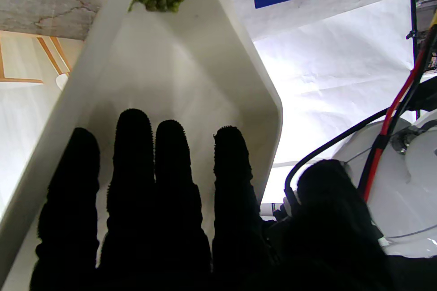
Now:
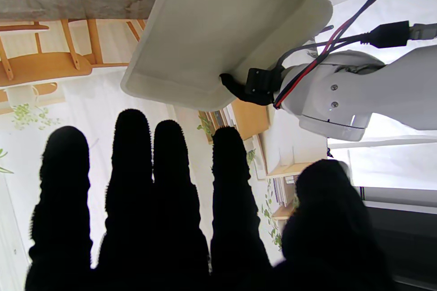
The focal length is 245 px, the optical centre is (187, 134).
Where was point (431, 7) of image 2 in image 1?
[312, 56]
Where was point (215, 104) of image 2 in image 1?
hidden
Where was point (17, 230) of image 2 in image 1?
out of view
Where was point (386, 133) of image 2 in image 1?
[287, 156]
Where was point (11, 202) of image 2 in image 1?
out of view
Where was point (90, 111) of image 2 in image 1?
out of view
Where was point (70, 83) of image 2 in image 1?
out of view
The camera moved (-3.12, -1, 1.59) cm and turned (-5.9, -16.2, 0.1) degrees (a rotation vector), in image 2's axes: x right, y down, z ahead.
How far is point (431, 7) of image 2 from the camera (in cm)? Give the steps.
Same point in image 1: (312, 56)
Lens distortion: too large to triangulate
Depth: about 121.8 cm
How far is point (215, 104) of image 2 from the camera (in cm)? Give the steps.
Same point in image 1: hidden, so can't triangulate
Depth: about 51.7 cm
